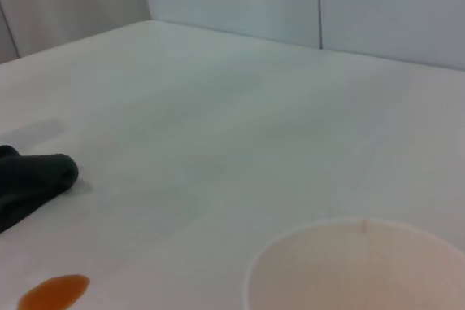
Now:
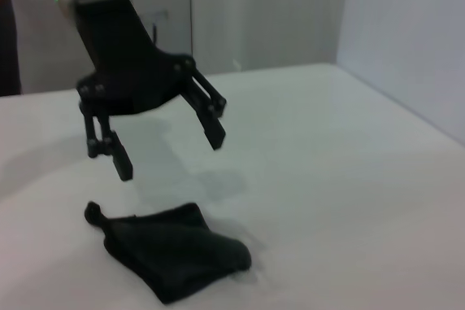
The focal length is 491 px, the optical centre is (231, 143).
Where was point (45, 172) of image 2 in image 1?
out of view
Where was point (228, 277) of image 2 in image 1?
[60, 195]
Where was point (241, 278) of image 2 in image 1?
[75, 192]
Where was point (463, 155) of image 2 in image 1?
[278, 47]
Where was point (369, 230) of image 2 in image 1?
[202, 119]
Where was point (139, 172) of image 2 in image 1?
out of view
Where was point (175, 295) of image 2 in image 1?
out of view
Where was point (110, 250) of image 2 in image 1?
out of view
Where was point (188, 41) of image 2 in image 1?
hidden
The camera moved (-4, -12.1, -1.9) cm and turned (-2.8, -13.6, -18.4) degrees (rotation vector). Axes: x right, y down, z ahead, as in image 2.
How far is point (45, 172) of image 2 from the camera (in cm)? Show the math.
In image 1: out of view, so can't triangulate
Depth by eye ≈ 54.8 cm
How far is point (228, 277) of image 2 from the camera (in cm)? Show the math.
In image 1: (60, 195)
Lens distortion: small
Corrected for the turn = (60, 195) rotated by (2.8, 13.6, 18.4) degrees = (178, 134)
Disparity in y = 134 − 277 = -143 px
Pixels from centre = 134 − 143 = -9 px
Depth = (focal length × move down − pixels from centre × move ahead) ÷ disparity = (491 × (-12.1) − (-9) × (-1.9)) ÷ (-143) = (-5941.1 − 17.1) ÷ (-143) = -5958.2 ÷ (-143) = 41.7 cm
